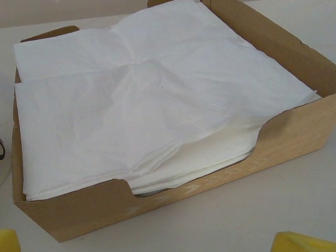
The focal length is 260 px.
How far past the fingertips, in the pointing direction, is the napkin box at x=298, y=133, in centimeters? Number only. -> 8.1
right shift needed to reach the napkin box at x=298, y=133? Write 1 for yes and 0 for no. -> 1
